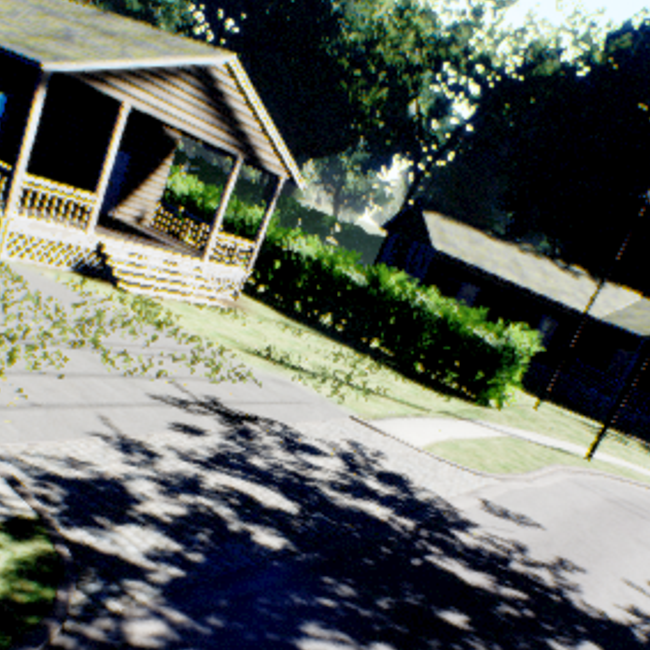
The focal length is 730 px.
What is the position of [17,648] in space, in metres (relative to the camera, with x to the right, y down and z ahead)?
(-2.35, 2.46, 5.18)

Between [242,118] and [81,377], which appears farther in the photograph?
[242,118]

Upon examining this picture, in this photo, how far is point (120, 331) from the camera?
52.8ft

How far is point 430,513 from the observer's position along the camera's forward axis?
40.9 feet

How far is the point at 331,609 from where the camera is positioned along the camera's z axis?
7.83 metres

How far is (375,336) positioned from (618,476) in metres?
10.1

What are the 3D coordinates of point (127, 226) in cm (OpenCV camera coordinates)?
(-689, -325, 2635)

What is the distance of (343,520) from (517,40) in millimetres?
47357

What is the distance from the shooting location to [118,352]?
14.5 m

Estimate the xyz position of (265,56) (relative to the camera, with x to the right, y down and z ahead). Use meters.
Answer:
(-5.71, -24.14, 73.88)

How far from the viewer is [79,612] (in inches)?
238

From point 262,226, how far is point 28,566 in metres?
20.9

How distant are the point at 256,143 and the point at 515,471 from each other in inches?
521

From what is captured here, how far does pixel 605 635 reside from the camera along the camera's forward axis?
33.8ft

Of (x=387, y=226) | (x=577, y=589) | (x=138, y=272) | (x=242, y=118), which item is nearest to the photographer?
(x=577, y=589)

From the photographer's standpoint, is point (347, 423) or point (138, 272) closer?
point (347, 423)

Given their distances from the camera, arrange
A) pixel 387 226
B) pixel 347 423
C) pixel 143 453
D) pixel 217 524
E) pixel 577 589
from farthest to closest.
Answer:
pixel 387 226
pixel 347 423
pixel 577 589
pixel 143 453
pixel 217 524

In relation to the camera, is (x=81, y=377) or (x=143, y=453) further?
(x=81, y=377)

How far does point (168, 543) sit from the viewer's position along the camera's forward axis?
25.6 ft

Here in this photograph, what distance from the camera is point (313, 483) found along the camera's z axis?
37.4 ft

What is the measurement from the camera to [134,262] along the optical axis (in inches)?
852

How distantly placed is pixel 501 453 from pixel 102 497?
43.8 ft

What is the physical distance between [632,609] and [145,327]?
39.0 ft
